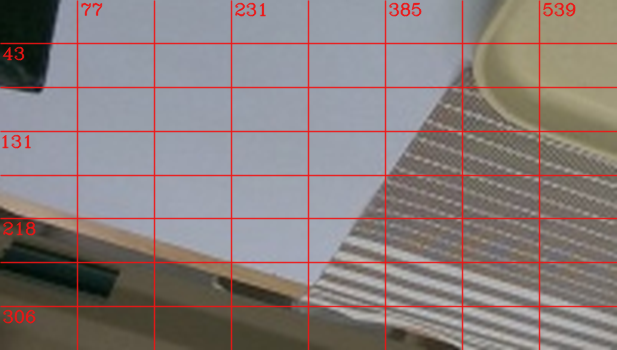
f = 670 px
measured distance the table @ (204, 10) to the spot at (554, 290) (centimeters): 22.8
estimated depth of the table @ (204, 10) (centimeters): 21.9
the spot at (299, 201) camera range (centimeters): 32.2
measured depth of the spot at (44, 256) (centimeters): 142.5
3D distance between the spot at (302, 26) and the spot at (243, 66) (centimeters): 3.5
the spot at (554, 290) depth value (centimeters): 33.6
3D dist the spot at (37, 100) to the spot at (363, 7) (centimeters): 16.7
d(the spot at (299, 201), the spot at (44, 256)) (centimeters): 122.1
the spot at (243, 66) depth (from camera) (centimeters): 24.0
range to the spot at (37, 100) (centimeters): 30.0
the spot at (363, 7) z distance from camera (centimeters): 19.7
